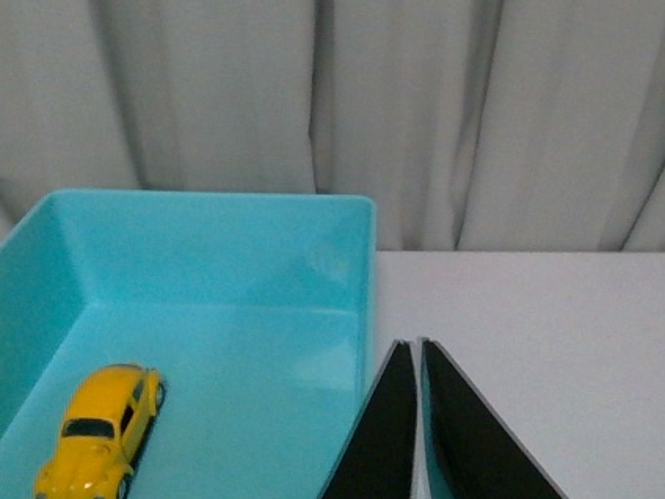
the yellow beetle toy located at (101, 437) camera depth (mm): 354
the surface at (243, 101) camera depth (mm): 467
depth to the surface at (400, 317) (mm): 497
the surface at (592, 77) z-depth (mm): 456
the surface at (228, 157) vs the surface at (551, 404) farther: surface at (228, 157)
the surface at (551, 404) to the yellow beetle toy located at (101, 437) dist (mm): 287
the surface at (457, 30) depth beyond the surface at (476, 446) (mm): 364
